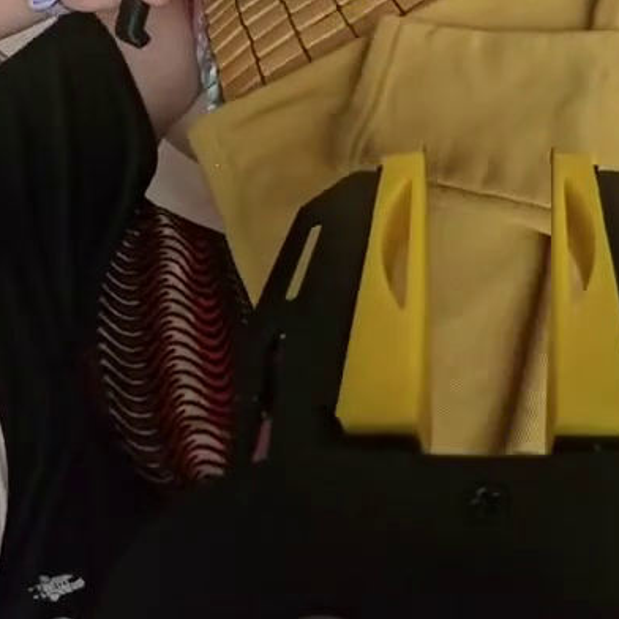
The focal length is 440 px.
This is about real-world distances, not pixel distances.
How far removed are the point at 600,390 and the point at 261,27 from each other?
14.59 inches

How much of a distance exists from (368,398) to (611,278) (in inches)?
1.88

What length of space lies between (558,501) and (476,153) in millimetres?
198

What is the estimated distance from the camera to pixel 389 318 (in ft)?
0.258

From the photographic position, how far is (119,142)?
380 mm

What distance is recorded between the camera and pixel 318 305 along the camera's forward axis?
0.085 m

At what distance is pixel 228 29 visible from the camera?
0.349 meters

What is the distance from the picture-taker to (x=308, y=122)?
0.875ft

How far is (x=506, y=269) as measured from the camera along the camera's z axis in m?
0.200

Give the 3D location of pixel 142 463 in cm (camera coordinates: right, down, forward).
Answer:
(-13.2, 12.1, 34.6)

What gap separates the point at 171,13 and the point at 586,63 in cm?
43.2

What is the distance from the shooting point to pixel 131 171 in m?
0.393

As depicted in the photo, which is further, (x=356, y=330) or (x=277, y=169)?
(x=277, y=169)

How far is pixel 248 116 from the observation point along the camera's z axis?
29.2 centimetres

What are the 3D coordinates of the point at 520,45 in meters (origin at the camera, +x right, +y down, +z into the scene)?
(0.113, -0.147, 0.197)

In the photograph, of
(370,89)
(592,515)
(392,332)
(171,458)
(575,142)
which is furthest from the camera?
(171,458)

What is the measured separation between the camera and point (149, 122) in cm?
40.1

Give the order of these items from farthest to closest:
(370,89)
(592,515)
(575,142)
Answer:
(370,89), (575,142), (592,515)

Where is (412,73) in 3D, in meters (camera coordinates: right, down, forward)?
(0.055, -0.136, 0.228)

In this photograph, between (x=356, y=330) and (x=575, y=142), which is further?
(x=575, y=142)

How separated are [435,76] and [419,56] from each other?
1.9 centimetres

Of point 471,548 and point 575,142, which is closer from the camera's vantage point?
point 471,548

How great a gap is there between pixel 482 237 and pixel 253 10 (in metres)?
0.294
